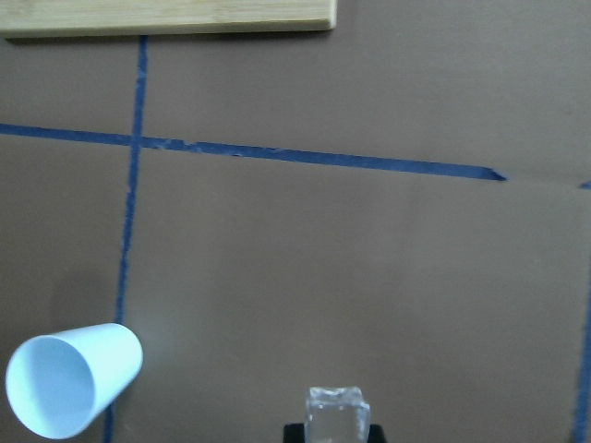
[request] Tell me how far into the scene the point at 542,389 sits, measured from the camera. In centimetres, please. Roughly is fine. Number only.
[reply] 33
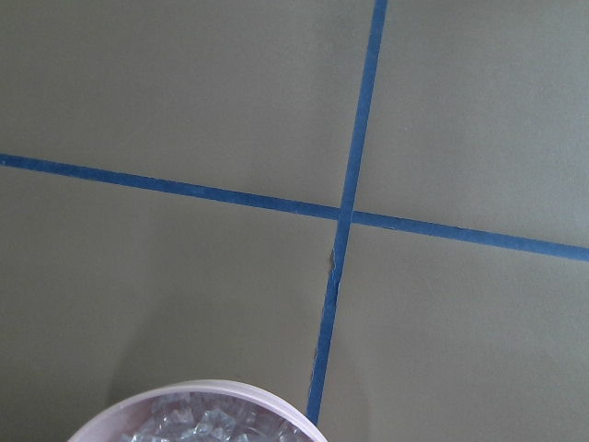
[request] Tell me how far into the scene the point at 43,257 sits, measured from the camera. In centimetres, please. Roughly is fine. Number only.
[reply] 35
